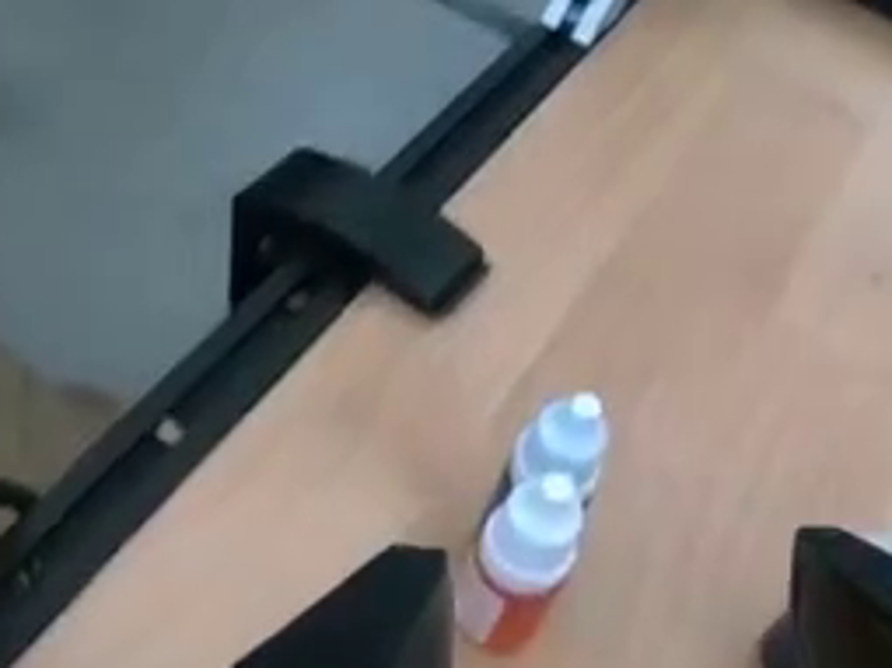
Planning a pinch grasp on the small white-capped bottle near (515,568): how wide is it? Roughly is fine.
About 2 cm.
